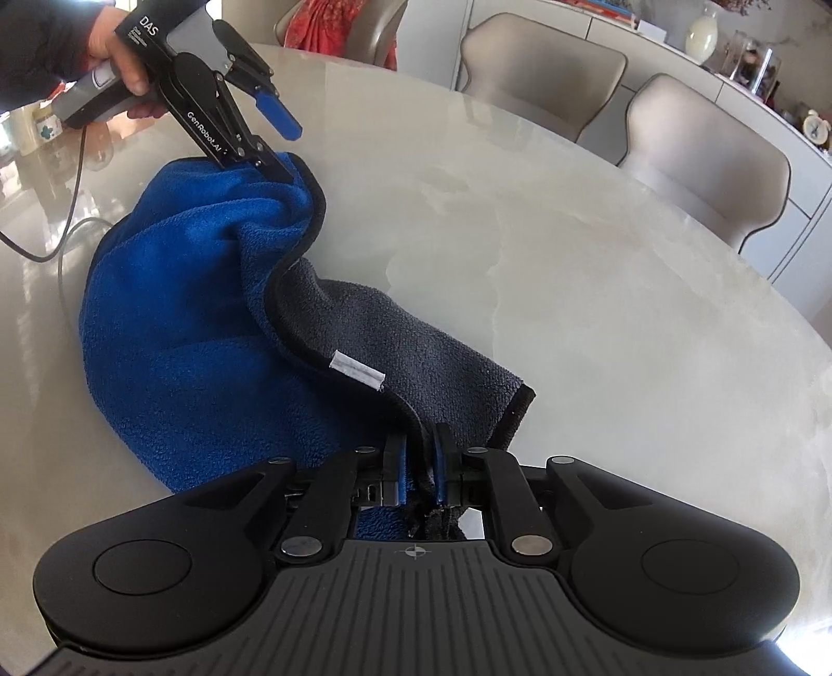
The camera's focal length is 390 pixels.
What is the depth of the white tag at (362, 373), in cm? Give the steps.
Actual size ≈ 2.1 cm
Endpoints: (332, 358), (382, 383)
Size in the image = √((382 − 332)² + (383 − 358)²) = 56 px
Distance = focal length × actual size / size in the image = 390 × 2.1 / 56 = 14.6 cm
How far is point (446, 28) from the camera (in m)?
1.03
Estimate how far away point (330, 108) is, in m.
0.40
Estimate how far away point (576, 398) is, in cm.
19.7
